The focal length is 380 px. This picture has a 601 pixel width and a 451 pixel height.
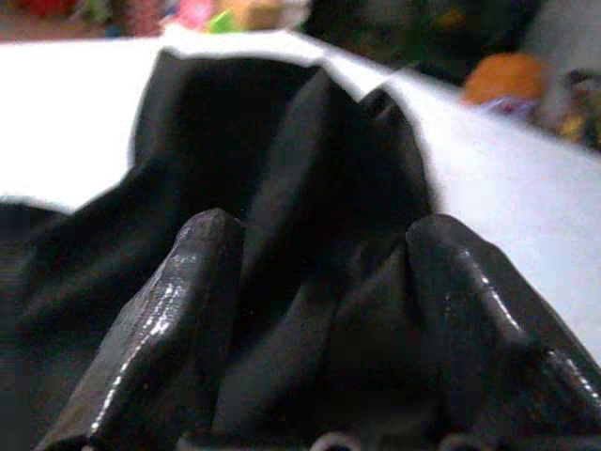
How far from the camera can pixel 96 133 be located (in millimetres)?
329

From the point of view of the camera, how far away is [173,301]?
0.061 m

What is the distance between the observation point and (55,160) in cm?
28.9

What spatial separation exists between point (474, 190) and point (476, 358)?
37.9 cm

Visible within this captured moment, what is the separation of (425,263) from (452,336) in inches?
0.79

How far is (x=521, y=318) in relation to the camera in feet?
0.199

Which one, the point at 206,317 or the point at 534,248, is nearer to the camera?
the point at 206,317

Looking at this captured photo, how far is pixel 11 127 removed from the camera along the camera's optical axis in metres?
0.310

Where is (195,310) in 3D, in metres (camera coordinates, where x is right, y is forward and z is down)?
(-0.017, 0.062, 0.015)

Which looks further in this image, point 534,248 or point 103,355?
point 534,248

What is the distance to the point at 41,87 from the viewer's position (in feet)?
1.222

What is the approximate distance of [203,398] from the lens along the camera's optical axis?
6.5 centimetres

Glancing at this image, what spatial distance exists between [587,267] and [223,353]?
1.246ft

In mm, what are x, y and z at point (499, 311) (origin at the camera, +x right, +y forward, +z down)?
(34, 63, 16)

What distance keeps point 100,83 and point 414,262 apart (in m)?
0.429

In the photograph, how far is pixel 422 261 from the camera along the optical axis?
91 mm

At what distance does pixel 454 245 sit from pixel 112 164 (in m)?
0.289

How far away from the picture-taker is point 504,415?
0.199 ft

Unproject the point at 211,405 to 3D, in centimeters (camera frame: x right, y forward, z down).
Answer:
(-1.6, 6.8, 3.4)
